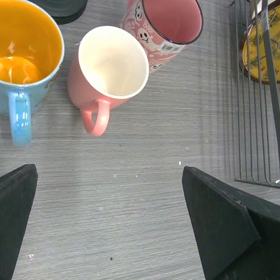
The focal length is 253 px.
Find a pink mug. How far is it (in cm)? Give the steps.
Pixel: (108, 64)
Endpoints: (75, 105), (135, 38)
Apparent size = sqrt((135 - 75)**2 + (105 - 38)**2) = 90 px
Real size ~ 10.7 cm
Depth = focal length * real size / apparent size = 253 * 10.7 / 90 = 30.1 cm
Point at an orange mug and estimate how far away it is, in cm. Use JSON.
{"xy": [14, 58], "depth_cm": 31.7}
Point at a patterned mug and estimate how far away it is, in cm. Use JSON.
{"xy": [163, 23], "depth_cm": 32.7}
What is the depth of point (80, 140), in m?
0.347
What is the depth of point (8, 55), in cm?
30.9
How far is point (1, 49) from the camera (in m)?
0.289
